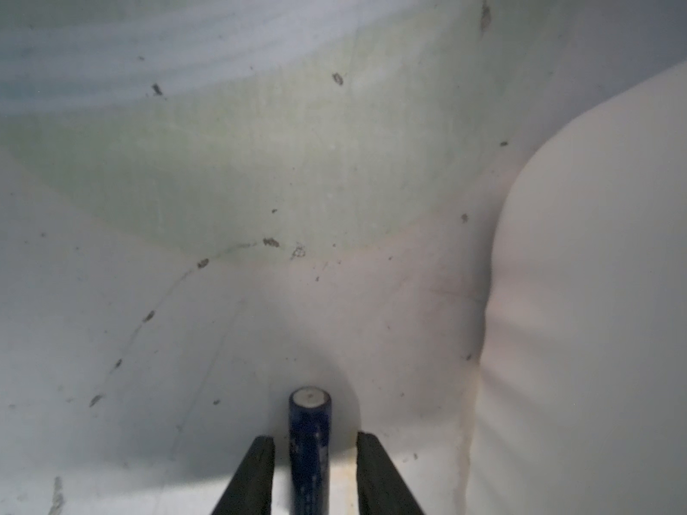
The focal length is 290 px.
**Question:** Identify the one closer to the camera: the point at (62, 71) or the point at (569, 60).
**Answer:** The point at (62, 71)

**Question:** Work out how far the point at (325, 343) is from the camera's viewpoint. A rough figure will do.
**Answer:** 91 millimetres

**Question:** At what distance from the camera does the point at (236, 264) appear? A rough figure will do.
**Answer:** 83 millimetres

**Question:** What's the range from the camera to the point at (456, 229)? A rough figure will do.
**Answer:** 95 millimetres

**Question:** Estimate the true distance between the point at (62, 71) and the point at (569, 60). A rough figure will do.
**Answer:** 142 millimetres

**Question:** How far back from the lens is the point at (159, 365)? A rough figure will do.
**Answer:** 82 millimetres

